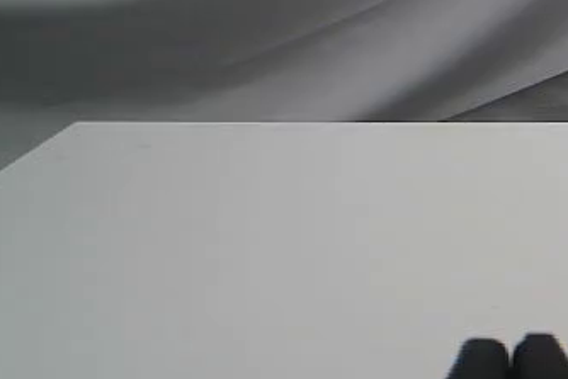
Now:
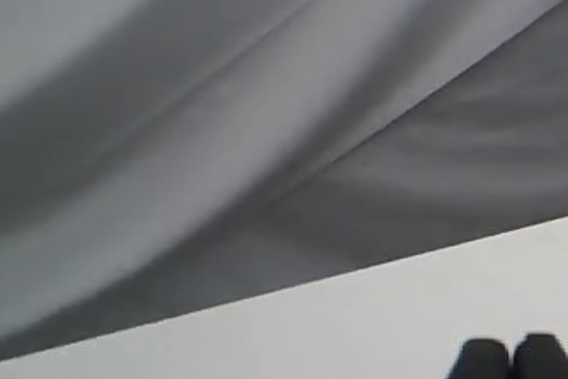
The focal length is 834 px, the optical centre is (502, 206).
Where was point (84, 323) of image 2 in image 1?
hidden
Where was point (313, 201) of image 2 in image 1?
hidden
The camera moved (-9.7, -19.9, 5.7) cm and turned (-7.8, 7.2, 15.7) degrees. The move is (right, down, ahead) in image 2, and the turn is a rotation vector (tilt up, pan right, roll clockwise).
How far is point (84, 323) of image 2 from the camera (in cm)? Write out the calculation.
Match in image 1: hidden, so can't triangulate
Estimated depth ≈ 115.0 cm
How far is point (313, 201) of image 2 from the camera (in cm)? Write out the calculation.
Match in image 1: hidden, so can't triangulate
Estimated depth ≈ 112.4 cm
